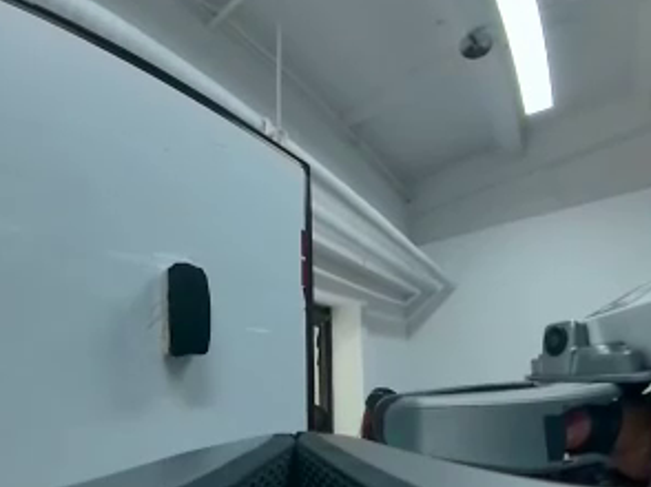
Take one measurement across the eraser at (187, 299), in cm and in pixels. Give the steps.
Physical size ≈ 11.6 cm
Edges: (187, 264), (187, 355)
Size in the image = 355 - 264 = 91 px
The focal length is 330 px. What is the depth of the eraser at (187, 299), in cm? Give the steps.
Distance = focal length × physical size / size in the image = 330 × 11.6 / 91 = 42.1 cm
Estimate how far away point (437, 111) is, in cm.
261.9
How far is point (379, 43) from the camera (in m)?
2.02
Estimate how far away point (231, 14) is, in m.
1.74
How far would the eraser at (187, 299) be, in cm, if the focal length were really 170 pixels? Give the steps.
Distance = focal length × physical size / size in the image = 170 × 11.6 / 91 = 21.7 cm
